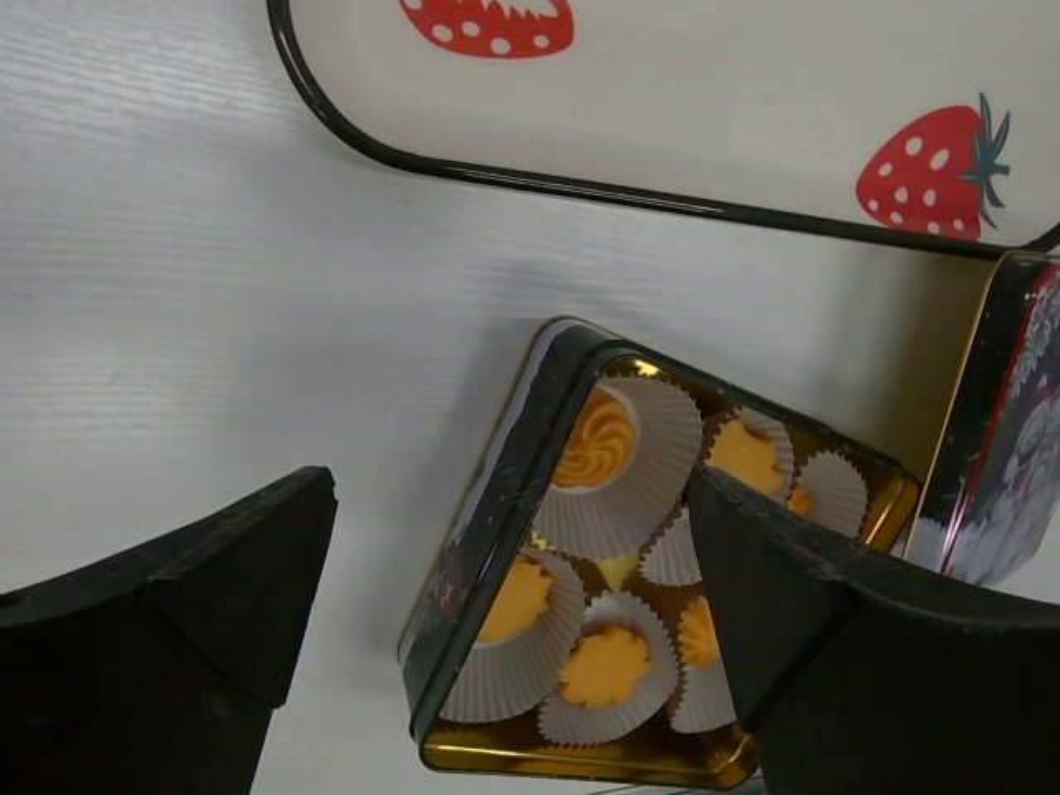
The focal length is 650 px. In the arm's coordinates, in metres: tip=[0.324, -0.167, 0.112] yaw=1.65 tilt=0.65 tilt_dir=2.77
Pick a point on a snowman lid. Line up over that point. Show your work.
Snowman lid: pixel (991, 489)
Spot straight below the gripper: (434, 372)
Gap right in the picture ≈ 0.221 m
Gap up in the picture ≈ -0.055 m
Picture right, in the arm's axes = (cos(yaw), sin(yaw)) = (cos(1.65), sin(1.65)) = (-0.079, 0.997)
Picture up, in the arm's axes = (-sin(yaw), cos(yaw)) = (-0.997, -0.079)
Move = gap right × picture right + gap up × picture up = 0.221 × (-0.079, 0.997) + (-0.055) × (-0.997, -0.079) = (0.037, 0.225) m
Goal = tip + move = (0.324, -0.167) + (0.037, 0.225) = (0.361, 0.058) m
Distance to move = √(0.037² + 0.225²) = 0.228 m
Lined up before moving (within 0.02 m)? 0.228 ≥ 0.02, so no
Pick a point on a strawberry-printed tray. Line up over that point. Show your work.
Strawberry-printed tray: pixel (885, 123)
Spot straight below the gripper: (434, 372)
Gap right in the picture ≈ 0.187 m
Gap up in the picture ≈ 0.090 m
Picture right, in the arm's axes = (cos(yaw), sin(yaw)) = (cos(1.65), sin(1.65)) = (-0.079, 0.997)
Picture up, in the arm's axes = (-sin(yaw), cos(yaw)) = (-0.997, -0.079)
Move = gap right × picture right + gap up × picture up = 0.187 × (-0.079, 0.997) + 0.090 × (-0.997, -0.079) = (-0.105, 0.179) m
Goal = tip + move = (0.324, -0.167) + (-0.105, 0.179) = (0.219, 0.012) m
Distance to move = √((-0.105)² + 0.179²) = 0.208 m
Lined up before moving (within 0.02 m)? 0.208 ≥ 0.02, so no
